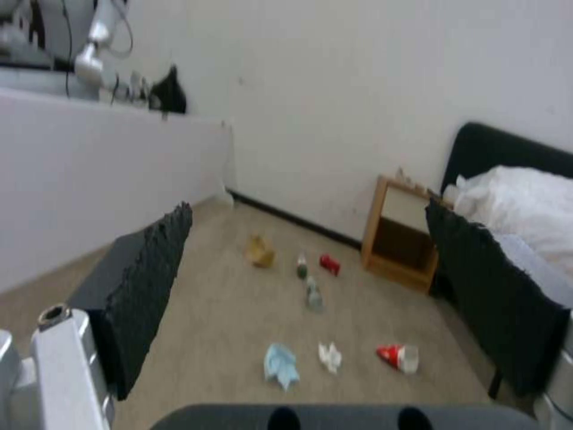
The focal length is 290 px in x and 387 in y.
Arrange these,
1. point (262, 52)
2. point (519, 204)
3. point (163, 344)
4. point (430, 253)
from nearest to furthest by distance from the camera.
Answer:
1. point (163, 344)
2. point (519, 204)
3. point (430, 253)
4. point (262, 52)

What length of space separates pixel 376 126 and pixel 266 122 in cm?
75.7

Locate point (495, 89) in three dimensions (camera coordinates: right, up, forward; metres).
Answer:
(1.283, 0.579, 1.770)

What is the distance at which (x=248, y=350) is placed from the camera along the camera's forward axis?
0.900 metres

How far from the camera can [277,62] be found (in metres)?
1.990

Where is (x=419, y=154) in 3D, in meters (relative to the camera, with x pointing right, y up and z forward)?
(0.874, 0.302, 1.909)

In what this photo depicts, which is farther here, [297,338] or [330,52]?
[330,52]

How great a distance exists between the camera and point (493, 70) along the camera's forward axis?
175.5 cm

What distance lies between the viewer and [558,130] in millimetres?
1741

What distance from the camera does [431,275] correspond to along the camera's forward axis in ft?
5.641

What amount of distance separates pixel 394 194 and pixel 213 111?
133.0cm

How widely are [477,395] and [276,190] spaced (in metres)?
1.455

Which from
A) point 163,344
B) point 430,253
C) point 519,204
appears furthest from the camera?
point 430,253

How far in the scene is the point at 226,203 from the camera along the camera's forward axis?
6.697ft

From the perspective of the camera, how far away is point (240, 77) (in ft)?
6.736

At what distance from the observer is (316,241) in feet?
6.323

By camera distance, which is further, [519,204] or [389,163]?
[389,163]

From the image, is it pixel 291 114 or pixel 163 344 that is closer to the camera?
pixel 163 344

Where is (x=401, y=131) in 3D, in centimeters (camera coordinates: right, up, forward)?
(75.5, 41.7, 190.8)

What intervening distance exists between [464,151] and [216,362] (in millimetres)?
1777

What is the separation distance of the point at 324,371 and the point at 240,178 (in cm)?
142.9

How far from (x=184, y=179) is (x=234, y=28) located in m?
0.949

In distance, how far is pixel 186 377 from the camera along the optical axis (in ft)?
2.462
